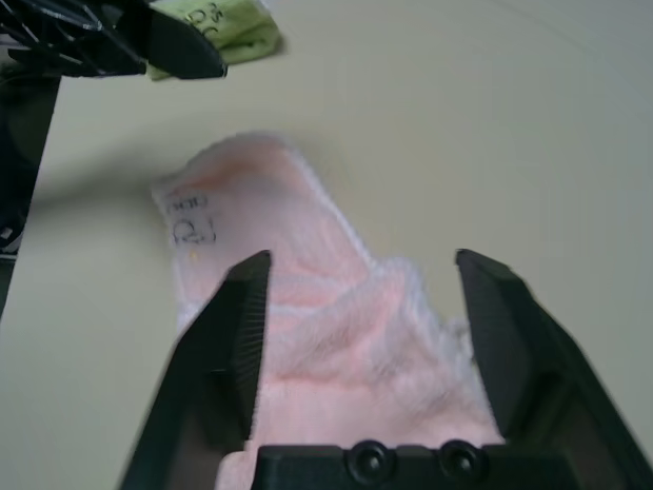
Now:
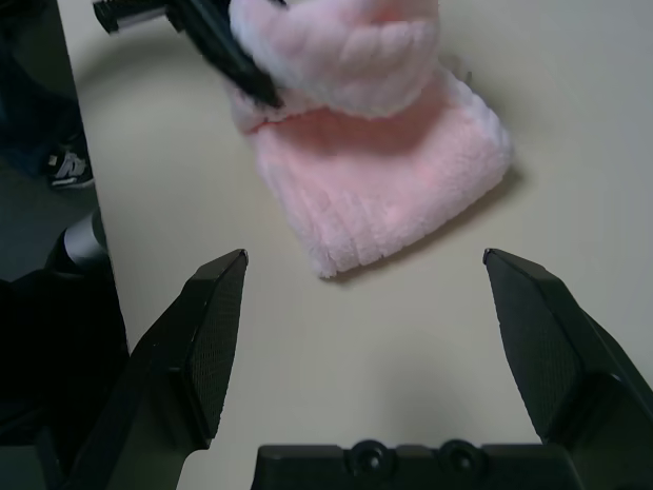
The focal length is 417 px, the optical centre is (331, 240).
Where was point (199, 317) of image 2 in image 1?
on the gripper
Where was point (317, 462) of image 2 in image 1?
on the gripper
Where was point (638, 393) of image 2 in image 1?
on the gripper
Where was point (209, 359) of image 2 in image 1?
on the gripper
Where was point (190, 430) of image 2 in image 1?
on the gripper
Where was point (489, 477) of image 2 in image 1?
on the gripper
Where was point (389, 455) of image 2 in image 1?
on the gripper
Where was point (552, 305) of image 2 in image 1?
on the gripper
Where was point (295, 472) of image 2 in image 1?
on the gripper
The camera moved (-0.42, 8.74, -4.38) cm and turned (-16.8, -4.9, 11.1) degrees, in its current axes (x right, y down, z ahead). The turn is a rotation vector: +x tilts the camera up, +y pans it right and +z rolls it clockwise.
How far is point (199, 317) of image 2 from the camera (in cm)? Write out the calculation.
Match in image 1: it moves with the camera, so can't triangulate
Depth by eye ≈ 9.3 cm
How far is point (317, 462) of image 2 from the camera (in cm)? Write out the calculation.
Match in image 1: it moves with the camera, so can't triangulate
Depth by eye ≈ 6.2 cm
